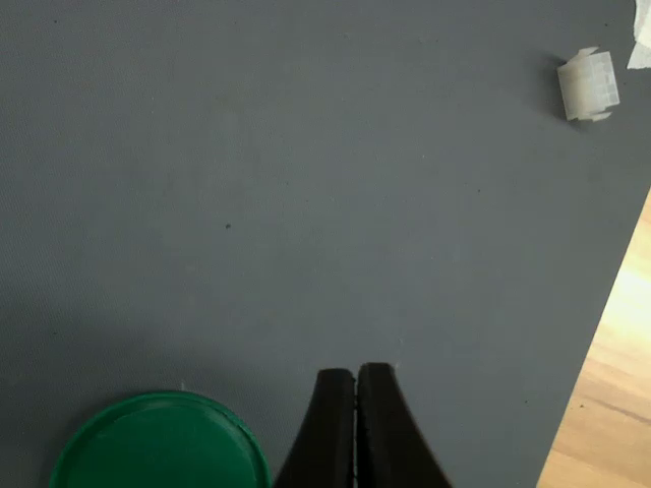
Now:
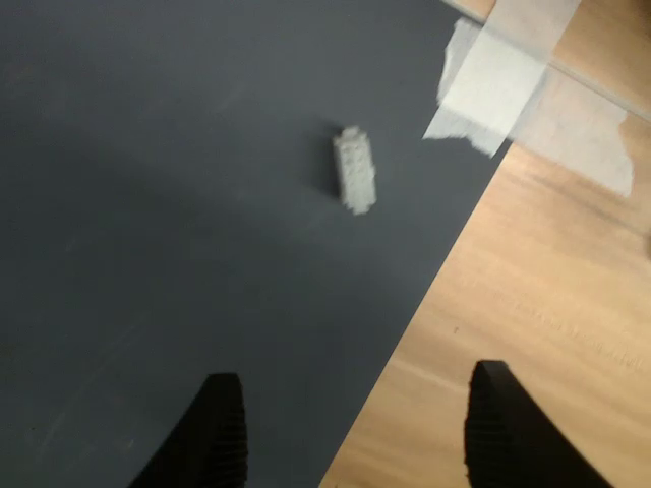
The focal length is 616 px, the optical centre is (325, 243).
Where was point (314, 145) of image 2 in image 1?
[542, 75]
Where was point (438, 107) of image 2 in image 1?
[636, 42]
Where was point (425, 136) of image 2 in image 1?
[629, 66]
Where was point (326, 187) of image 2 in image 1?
[553, 111]
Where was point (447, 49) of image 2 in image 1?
out of view
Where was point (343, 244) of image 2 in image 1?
[569, 162]
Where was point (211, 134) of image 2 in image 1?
[459, 67]
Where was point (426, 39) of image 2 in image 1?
out of view
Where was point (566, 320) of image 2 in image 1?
out of view
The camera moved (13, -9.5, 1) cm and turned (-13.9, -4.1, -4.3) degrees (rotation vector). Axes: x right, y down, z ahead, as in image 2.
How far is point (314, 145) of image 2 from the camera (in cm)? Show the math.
Same point in image 1: (542, 75)
Lens distortion: small
Without the rotation = (542, 75) rotated by (13.9, 4.1, 4.3) degrees = (639, -87)
Parallax in x = 639 - 314 = 325 px
Pixels from centre = 639 - 325 = 314 px
Depth = (focal length * move right - pixels from centre * move ahead) / parallax = (616 * 13 - 314 * 1) / 325 = (8008 - 314) / 325 = 7694 / 325 = 23.7 cm
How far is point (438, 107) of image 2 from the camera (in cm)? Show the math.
Same point in image 1: (636, 42)
Lens distortion: small
Without the rotation = (636, 42) rotated by (13.9, 4.1, 4.3) degrees = (758, -124)
Parallax in x = 758 - 438 = 320 px
Pixels from centre = 758 - 325 = 433 px
Depth = (focal length * move right - pixels from centre * move ahead) / parallax = (616 * 13 - 433 * 1) / 320 = (8008 - 433) / 320 = 7575 / 320 = 23.7 cm
